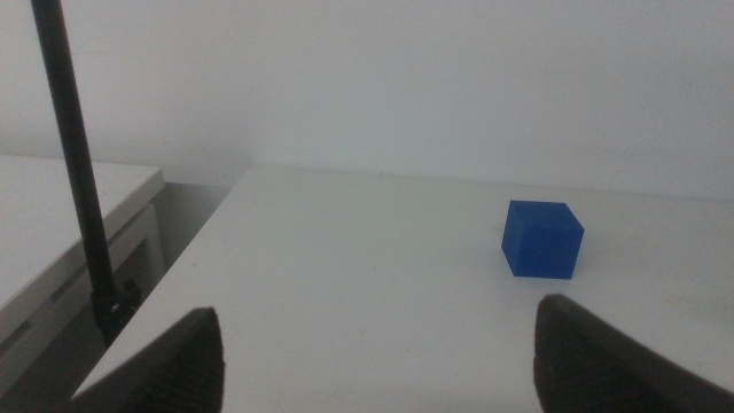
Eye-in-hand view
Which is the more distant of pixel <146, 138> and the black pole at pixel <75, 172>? The farther one is pixel <146, 138>.
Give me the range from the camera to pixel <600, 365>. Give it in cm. Pixel <600, 365> sits about 9.0 cm away.
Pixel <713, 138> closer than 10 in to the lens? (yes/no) no
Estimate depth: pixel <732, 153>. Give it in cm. 60.6 cm.
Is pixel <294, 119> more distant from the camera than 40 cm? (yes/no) yes
